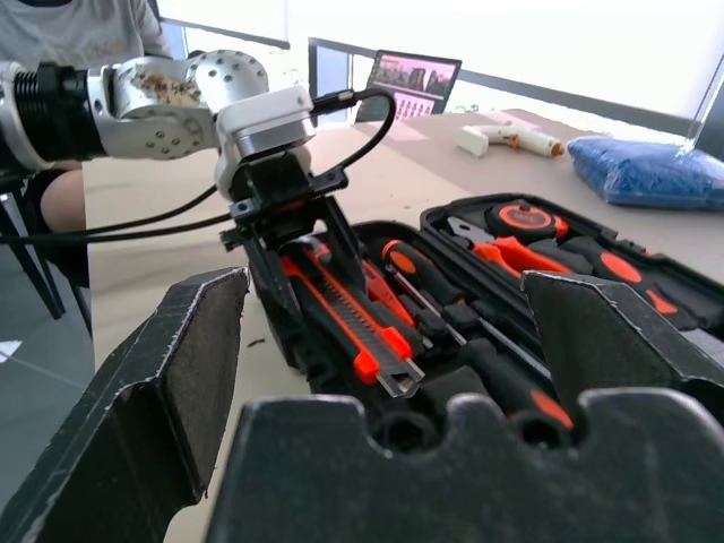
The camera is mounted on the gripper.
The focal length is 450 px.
**Question:** am i right that the surface at (x=170, y=77) is further from camera than the surface at (x=516, y=172)
**Answer:** nope

**Question:** Tell which is farther away: the surface at (x=404, y=58) or the surface at (x=687, y=307).
**Answer:** the surface at (x=404, y=58)

**Question:** Tell me if the surface at (x=422, y=317) is nearer to the camera than 0.5 metres.
**Answer:** yep

